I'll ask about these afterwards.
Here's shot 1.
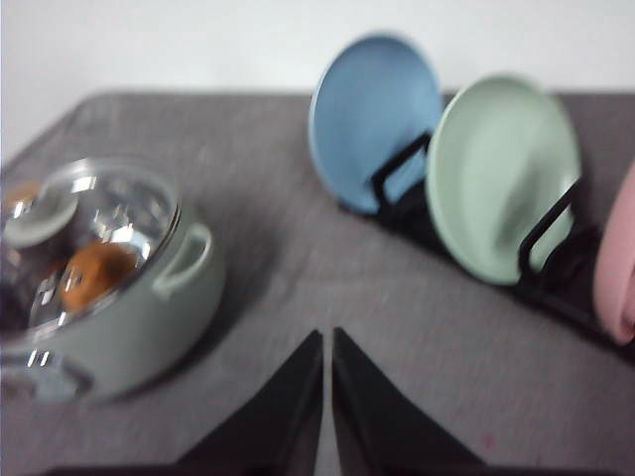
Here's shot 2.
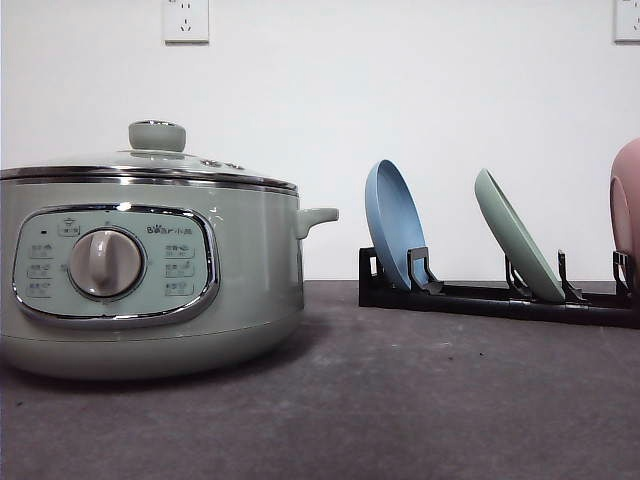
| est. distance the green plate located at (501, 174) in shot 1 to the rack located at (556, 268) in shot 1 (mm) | 106 |
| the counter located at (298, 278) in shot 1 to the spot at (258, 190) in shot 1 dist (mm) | 183 |
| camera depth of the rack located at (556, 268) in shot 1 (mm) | 441 |
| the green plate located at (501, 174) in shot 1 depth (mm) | 449 |
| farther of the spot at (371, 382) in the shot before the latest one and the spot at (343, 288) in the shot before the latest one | spot at (343, 288) in the shot before the latest one |
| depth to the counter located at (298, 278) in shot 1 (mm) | 525 |
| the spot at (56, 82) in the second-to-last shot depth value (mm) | 1013 |
